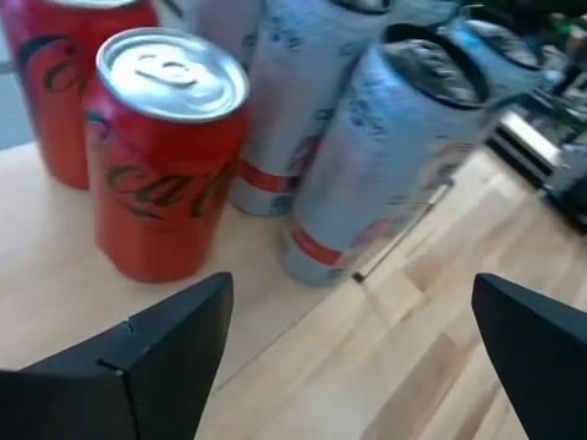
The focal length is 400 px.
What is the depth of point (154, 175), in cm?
15.3
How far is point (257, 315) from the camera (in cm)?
24.0
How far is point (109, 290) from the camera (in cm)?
21.7
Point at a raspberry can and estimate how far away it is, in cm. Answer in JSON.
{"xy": [401, 135], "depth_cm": 16.1}
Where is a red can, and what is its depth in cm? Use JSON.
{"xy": [168, 91], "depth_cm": 14.6}
